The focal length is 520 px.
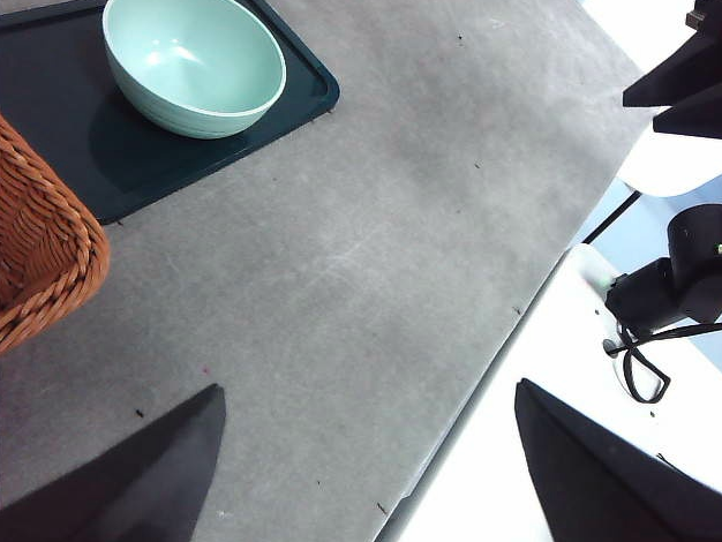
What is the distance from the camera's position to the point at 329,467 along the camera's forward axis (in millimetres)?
332

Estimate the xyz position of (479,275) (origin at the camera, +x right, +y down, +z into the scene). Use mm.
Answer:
(107, 4, 469)

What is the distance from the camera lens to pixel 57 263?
10.45 inches

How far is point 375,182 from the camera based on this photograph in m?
0.462

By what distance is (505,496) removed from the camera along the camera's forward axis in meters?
0.380

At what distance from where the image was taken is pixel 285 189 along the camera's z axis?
0.414 metres

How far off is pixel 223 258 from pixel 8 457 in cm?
16.2

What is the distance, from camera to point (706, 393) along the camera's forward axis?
1.786 feet

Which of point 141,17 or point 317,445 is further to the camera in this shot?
point 141,17

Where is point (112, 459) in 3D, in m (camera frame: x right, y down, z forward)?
(-0.041, 0.031, 0.088)

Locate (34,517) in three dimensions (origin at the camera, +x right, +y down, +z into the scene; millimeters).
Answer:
(-45, 34, 73)

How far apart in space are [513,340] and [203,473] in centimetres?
38.2

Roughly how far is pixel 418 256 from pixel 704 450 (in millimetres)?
346

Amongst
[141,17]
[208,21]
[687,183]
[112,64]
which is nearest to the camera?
[112,64]

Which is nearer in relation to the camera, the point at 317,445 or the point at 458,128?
the point at 317,445

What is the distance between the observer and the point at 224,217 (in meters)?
0.378

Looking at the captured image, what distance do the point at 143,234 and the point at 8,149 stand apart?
0.094m

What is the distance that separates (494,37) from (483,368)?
1.507ft

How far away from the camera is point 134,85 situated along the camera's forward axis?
33.6cm

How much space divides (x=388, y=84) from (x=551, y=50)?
13.33 inches

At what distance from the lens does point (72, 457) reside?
27.4 centimetres

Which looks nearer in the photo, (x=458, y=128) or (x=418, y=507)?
(x=418, y=507)

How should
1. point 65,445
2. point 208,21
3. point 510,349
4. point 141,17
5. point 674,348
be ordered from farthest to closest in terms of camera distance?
1. point 674,348
2. point 510,349
3. point 208,21
4. point 141,17
5. point 65,445
